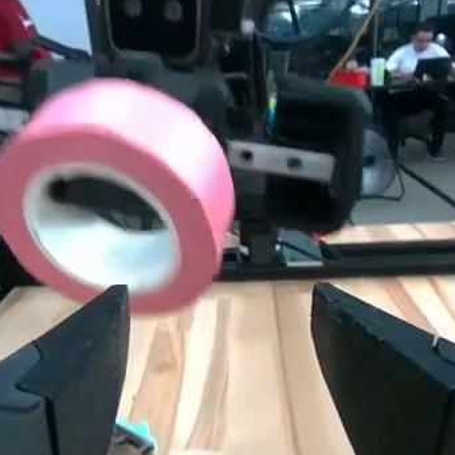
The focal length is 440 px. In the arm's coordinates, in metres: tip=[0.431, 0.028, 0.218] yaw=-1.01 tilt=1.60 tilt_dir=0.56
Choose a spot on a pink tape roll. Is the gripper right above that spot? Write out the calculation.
Pink tape roll: at (112, 130)
Where the gripper would land: (230, 310)
Offset right in the picture ≈ -0.021 m
Offset up in the picture ≈ -0.002 m
Picture right, in the arm's axes = (cos(yaw), sin(yaw)) = (cos(-1.01), sin(-1.01)) = (0.532, -0.847)
Picture up, in the arm's axes = (-sin(yaw), cos(yaw)) = (0.847, 0.532)
Move = offset right * picture right + offset up * picture up = -0.021 * (0.532, -0.847) + (-0.002) * (0.847, 0.532) = (-0.013, 0.017) m
Goal = tip + move = (0.431, 0.028) + (-0.013, 0.017) = (0.418, 0.045) m
Distance to move = sqrt((-0.013)^2 + 0.017^2) = 0.021 m
Lined up (within 0.02 m)? 0.021 >= 0.02, so no
